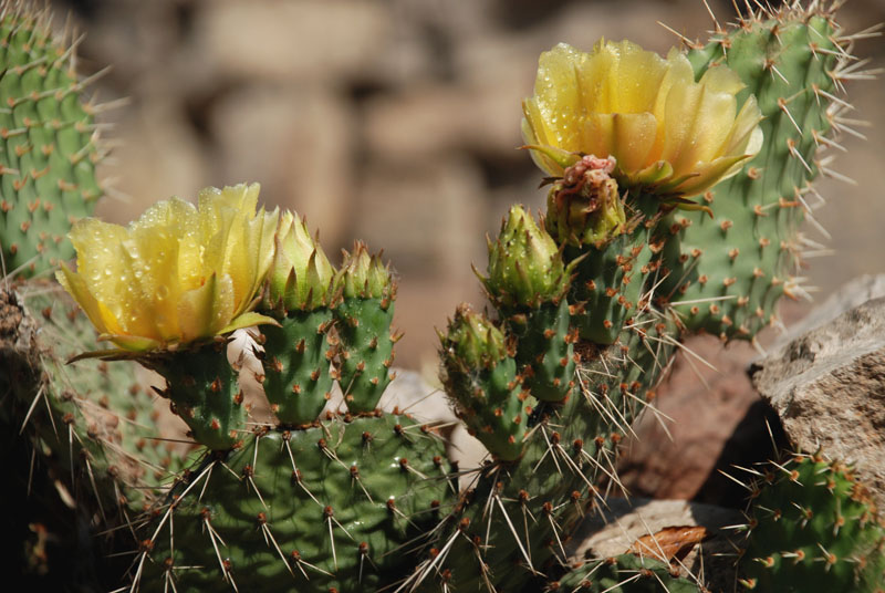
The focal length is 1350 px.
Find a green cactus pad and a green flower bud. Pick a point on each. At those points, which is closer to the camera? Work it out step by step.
Green cactus pad: pixel (768, 183), depth ≈ 44.7 cm
Green flower bud: pixel (524, 264), depth ≈ 36.1 cm
Compare the depths: 36.1 < 44.7
Closer to the camera: green flower bud
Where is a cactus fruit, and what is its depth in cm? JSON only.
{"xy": [299, 324], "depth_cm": 37.2}
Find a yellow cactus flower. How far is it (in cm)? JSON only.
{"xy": [639, 116], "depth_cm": 36.7}
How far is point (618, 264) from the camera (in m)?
0.377
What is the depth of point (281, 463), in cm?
37.7
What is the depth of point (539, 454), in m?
0.375
